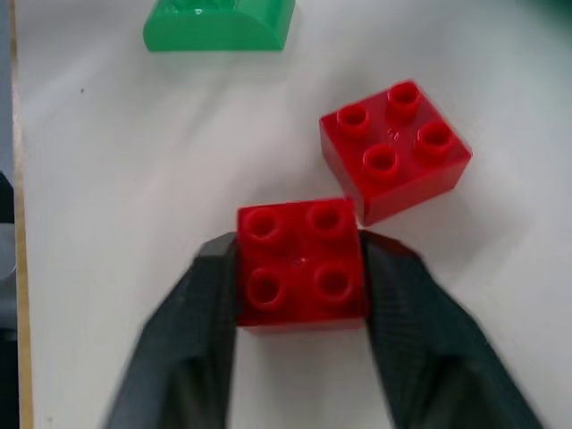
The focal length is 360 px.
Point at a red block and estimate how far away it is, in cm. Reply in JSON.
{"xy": [394, 155], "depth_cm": 9.2}
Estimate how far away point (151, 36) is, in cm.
14.8
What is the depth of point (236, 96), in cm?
14.0
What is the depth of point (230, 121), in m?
0.14
